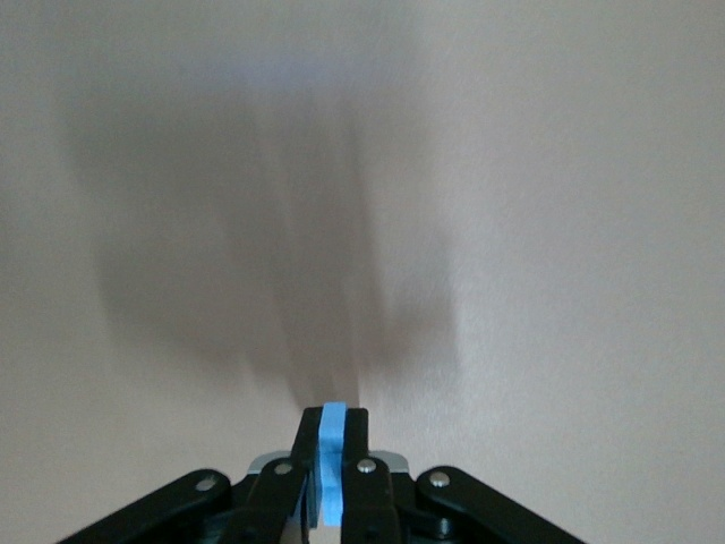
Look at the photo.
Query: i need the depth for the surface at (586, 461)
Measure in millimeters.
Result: 179 millimetres or so.
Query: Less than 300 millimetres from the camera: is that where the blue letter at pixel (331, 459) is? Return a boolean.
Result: True
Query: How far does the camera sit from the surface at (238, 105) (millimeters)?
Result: The surface at (238, 105) sits about 157 millimetres away.
